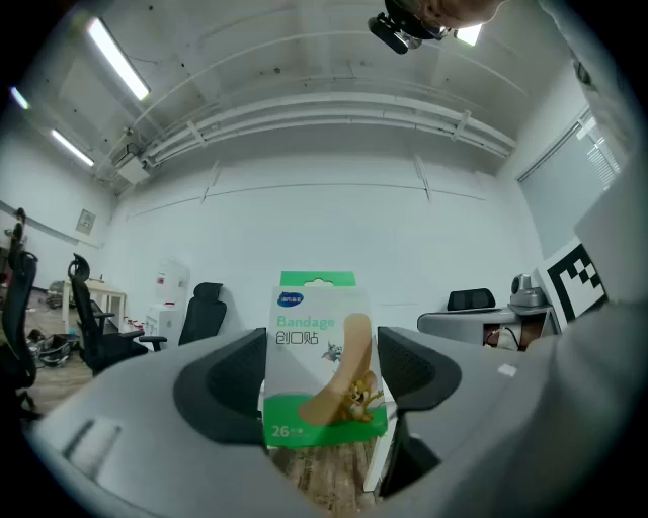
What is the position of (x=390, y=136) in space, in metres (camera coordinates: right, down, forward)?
(0.864, -1.574, 1.601)

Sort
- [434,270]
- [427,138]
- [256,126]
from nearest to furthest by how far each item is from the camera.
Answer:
1. [434,270]
2. [256,126]
3. [427,138]

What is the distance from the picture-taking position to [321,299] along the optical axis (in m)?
0.10

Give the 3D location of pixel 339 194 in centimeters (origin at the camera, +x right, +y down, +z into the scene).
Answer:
(14.5, -57.8, 137.2)

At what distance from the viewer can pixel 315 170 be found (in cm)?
148.6

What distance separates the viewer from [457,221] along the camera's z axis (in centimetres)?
121.5

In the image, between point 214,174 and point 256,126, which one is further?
point 214,174

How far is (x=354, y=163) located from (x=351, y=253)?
3.352 feet

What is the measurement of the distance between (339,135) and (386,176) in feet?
2.90

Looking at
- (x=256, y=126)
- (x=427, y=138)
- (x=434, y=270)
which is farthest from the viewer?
(x=427, y=138)

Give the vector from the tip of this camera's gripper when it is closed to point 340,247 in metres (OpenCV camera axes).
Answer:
(0.126, -0.125, 1.117)

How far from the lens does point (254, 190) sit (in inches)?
58.20

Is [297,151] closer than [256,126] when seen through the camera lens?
No

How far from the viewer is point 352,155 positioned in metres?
1.52

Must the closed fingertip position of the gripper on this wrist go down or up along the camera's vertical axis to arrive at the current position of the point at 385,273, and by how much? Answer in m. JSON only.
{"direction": "down", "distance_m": 0.084}

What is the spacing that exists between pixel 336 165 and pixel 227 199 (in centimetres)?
126.1

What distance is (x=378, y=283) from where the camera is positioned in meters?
1.12

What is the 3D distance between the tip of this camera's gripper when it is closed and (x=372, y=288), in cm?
108.5

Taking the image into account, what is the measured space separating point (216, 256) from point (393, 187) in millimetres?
1860

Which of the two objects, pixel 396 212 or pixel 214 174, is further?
pixel 214 174

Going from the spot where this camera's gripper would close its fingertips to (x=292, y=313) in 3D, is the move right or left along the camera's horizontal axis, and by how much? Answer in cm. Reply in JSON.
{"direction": "left", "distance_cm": 2.9}

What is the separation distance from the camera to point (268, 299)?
115.3 cm

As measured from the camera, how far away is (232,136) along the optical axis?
1.33 metres

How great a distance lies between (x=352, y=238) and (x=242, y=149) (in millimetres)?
2002

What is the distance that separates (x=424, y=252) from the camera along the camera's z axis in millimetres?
1160

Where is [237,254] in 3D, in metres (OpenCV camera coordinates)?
(-0.792, -0.015, 1.285)

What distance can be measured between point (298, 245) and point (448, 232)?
1384 mm
